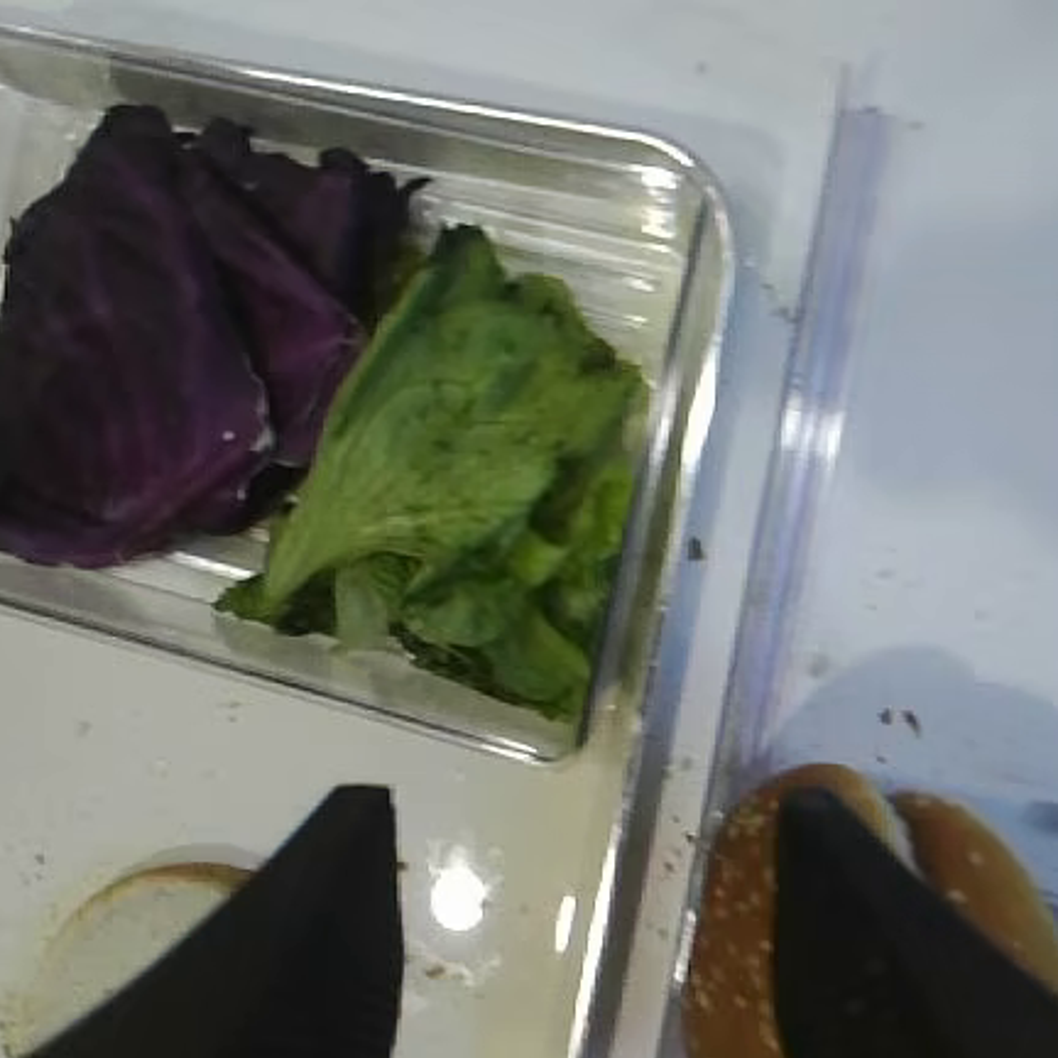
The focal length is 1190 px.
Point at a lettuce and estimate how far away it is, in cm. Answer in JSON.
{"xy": [464, 468], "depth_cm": 27.7}
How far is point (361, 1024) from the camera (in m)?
0.077
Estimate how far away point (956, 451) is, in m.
0.297
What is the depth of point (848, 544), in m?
0.301
